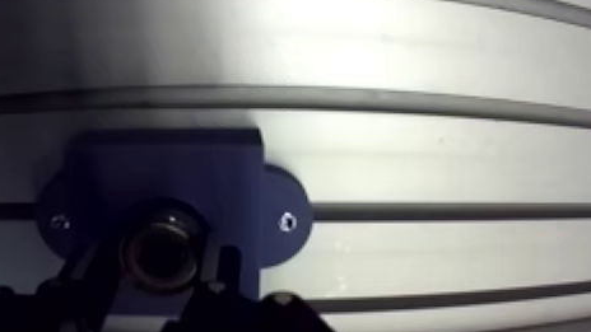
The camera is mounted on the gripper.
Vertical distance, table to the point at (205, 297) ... 8.3 centimeters
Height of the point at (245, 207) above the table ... 2.4 centimeters
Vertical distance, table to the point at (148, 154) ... 2.4 centimeters
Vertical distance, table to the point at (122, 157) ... 2.3 centimeters
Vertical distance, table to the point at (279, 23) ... 0.0 centimeters
